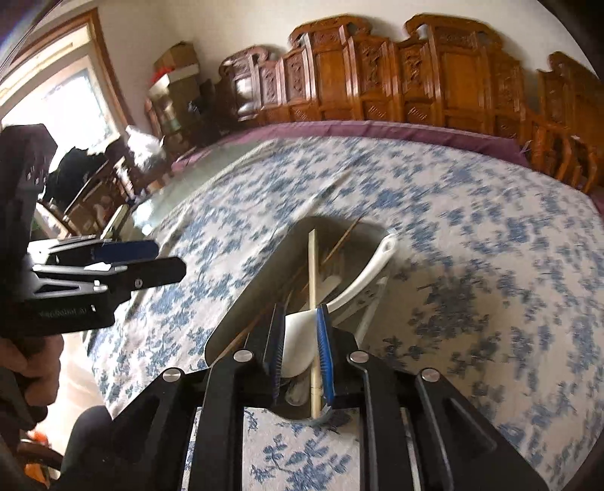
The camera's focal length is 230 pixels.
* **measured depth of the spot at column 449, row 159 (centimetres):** 41.7
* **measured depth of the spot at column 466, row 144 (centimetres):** 68.6
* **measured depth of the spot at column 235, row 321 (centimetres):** 21.4
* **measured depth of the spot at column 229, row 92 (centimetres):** 144.4
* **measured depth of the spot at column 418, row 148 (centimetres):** 47.5
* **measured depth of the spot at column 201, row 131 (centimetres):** 148.1
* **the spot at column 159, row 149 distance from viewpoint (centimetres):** 141.1
